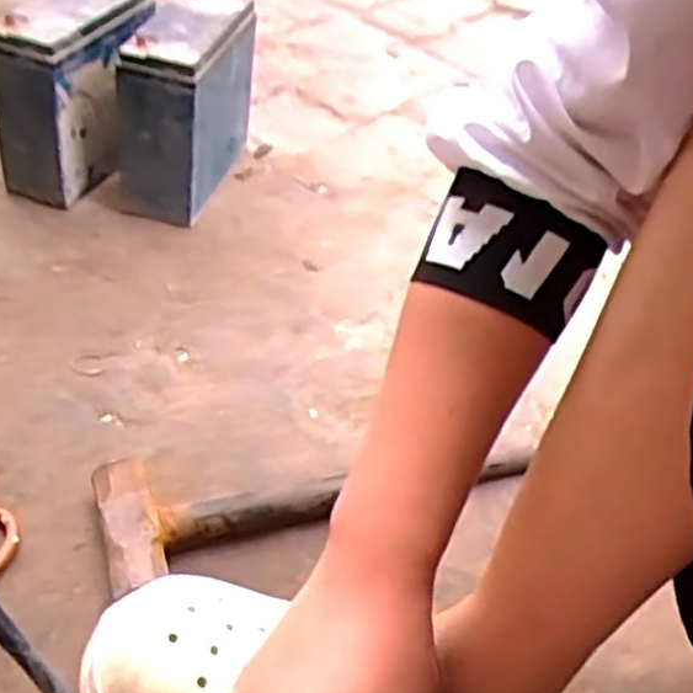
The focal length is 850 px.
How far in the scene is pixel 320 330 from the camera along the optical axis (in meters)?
0.73

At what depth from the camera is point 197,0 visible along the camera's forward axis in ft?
2.63

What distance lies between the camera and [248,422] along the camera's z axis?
0.65 m

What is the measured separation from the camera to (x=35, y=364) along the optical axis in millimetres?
676

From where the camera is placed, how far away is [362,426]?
66.3 centimetres

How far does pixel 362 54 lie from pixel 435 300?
0.88 meters

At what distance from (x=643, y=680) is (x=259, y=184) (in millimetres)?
585

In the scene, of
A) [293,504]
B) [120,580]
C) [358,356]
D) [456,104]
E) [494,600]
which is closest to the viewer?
[494,600]

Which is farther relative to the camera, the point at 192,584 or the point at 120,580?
the point at 120,580

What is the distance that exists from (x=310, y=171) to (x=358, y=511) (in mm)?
617

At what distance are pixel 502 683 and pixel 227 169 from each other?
68.1cm

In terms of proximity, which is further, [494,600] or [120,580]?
[120,580]

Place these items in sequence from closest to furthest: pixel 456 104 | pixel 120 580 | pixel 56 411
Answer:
pixel 120 580 < pixel 56 411 < pixel 456 104

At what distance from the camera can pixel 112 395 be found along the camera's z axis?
649 mm

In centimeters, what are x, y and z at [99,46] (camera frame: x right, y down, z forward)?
(-23.3, -28.3, 79.3)

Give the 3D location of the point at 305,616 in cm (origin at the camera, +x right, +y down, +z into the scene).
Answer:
(-1.7, 11.5, 36.6)

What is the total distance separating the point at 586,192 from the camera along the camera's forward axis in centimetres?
34.4

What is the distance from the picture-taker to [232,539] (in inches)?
22.29

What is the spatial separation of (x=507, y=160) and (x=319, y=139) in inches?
26.28

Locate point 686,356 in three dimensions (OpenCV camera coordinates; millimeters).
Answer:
(120, 3, 306)

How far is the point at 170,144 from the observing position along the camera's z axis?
2.563 ft

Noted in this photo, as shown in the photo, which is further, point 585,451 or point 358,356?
point 358,356

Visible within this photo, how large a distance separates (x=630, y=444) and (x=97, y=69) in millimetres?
650
